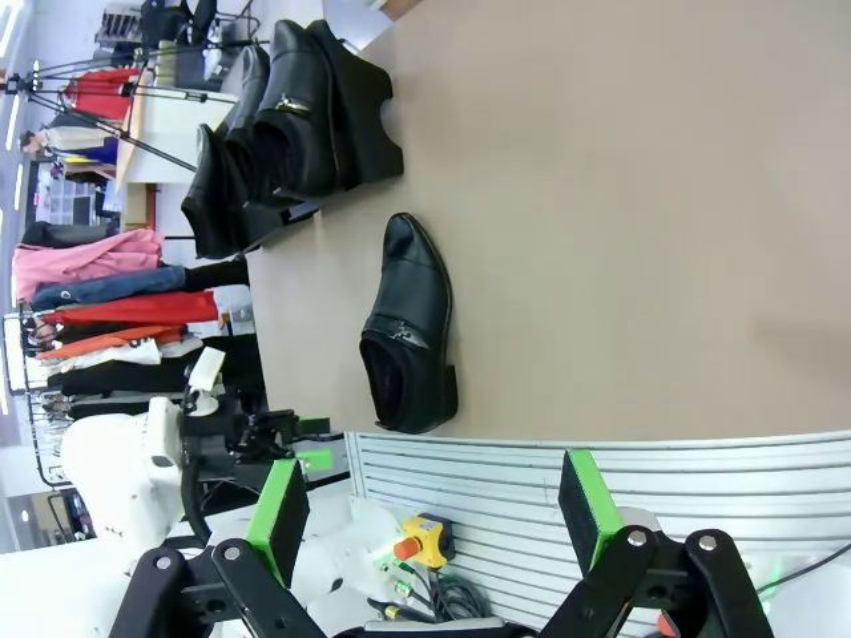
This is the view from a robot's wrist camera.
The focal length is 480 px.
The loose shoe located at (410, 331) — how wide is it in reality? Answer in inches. ~4 inches
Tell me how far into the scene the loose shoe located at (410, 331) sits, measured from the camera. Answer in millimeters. ~552 millimeters
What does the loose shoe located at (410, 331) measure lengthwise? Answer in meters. ~0.27 meters
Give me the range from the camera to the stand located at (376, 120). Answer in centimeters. ~61 centimeters
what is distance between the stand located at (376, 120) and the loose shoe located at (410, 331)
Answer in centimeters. ~29 centimeters
